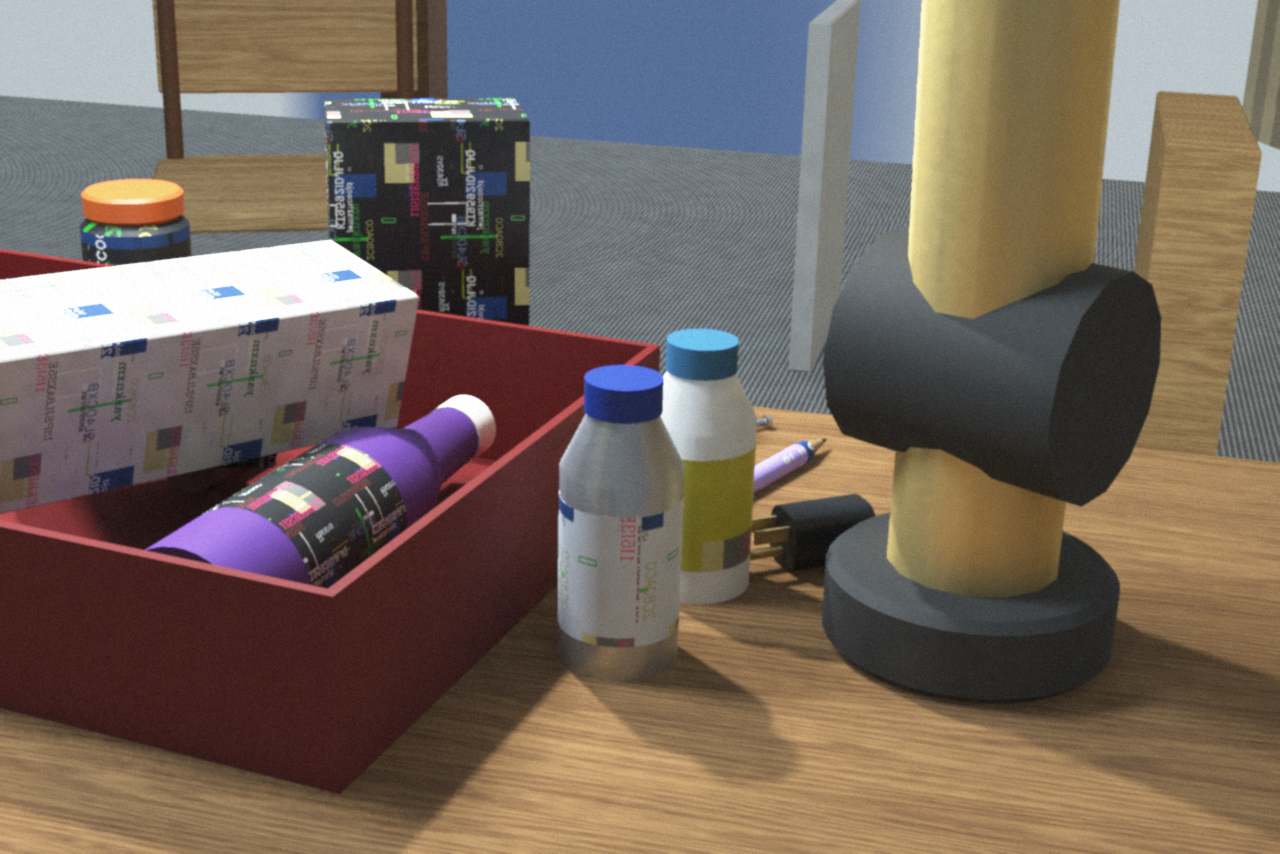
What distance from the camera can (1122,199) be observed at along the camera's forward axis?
16.062 feet

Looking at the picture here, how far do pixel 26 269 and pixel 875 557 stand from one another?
51.6 centimetres

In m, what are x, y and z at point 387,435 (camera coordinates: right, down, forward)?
(-0.108, 0.004, 0.757)

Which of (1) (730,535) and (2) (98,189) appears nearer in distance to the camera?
(1) (730,535)

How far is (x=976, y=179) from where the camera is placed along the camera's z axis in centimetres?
62.8

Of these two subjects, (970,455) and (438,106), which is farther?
(438,106)

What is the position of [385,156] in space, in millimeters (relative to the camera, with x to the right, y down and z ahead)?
(-127, -135, 882)

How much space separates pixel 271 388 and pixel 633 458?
0.176 m

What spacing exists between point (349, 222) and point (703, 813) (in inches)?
16.10

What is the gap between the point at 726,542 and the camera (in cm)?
74.4

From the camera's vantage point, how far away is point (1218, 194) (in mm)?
2180

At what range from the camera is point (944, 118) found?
2.065ft

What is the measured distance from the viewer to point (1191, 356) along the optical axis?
7.398 feet

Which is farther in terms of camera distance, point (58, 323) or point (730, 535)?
point (730, 535)

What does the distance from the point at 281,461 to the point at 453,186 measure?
163 millimetres

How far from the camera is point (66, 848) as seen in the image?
57.1 centimetres

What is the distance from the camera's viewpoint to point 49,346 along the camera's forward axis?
25.96 inches
